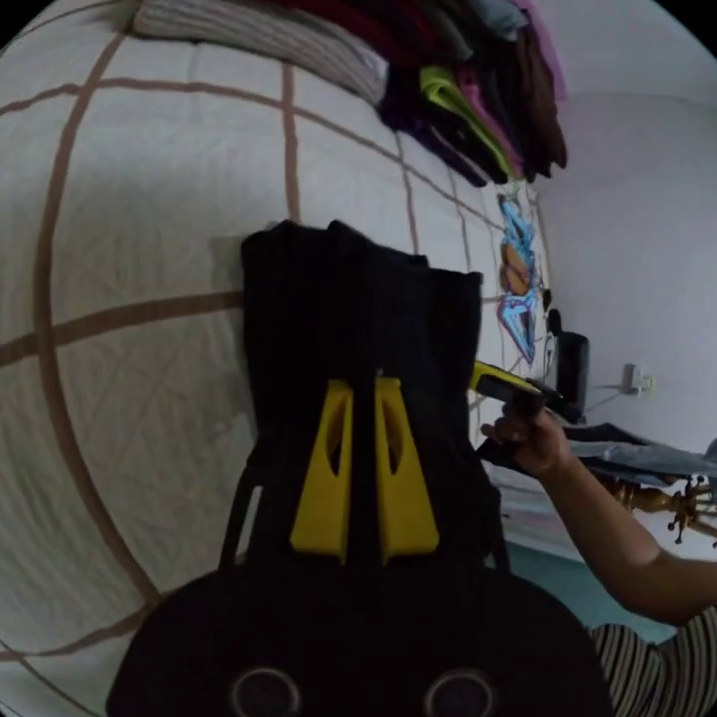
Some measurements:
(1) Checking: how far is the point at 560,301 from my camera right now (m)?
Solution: 1.402
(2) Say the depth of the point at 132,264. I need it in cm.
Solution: 13.9
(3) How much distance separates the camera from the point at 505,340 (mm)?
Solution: 691
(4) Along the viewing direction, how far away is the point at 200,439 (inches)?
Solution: 6.7
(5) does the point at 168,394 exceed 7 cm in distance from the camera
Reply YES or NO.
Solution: YES.
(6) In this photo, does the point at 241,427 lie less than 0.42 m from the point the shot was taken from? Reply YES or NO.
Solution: YES.
